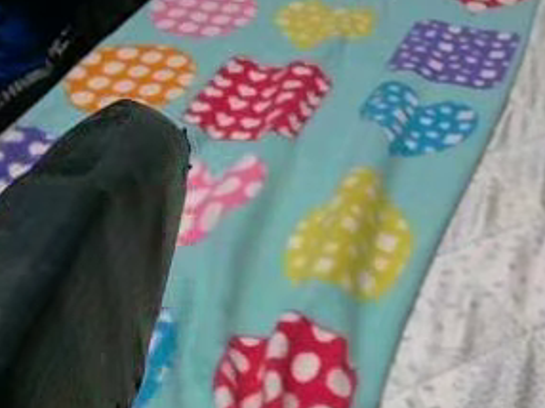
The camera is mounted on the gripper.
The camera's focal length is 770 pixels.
Is pixel x=326, y=170 or is pixel x=425, y=61 the farther one from the camera? -> pixel x=425, y=61
closer one? pixel x=166, y=220 / pixel x=29, y=267 -> pixel x=29, y=267
Can you tell how far pixel x=528, y=283 is from the camera? Use m. Roughly is fine. -> 0.59 m
How far do you reckon pixel x=425, y=61 is from pixel x=528, y=283? Use m. Roughly is fine. -> 0.33 m
does pixel x=340, y=210 exceed 1 m in distance from the camera -> no
What's the distance to pixel x=67, y=260 from the camera position? Use m. Roughly is fine. -> 0.07 m
